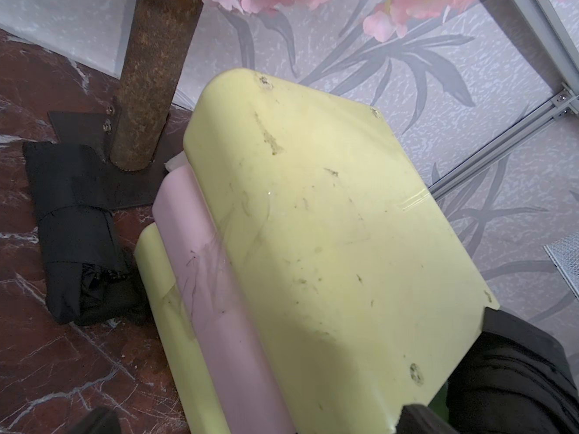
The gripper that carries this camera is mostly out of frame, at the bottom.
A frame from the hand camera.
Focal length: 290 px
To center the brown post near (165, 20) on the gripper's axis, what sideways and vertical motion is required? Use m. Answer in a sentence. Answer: To point right at the brown post near (165, 20), I need to shift 0.077 m left and 0.141 m up.
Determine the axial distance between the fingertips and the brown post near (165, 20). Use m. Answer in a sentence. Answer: Measured along the approach axis, the fingertips are short of the brown post near (165, 20) by 0.237 m.
